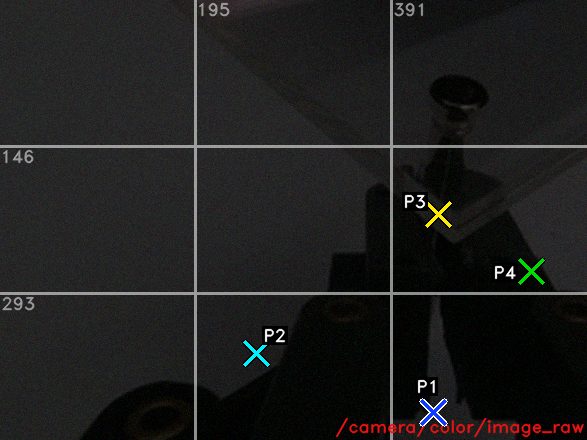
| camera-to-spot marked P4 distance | 7.6 cm |
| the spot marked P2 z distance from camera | 12.7 cm |
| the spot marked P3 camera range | 8.4 cm |
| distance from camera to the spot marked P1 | 12.1 cm |
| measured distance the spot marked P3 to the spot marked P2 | 6.0 cm |
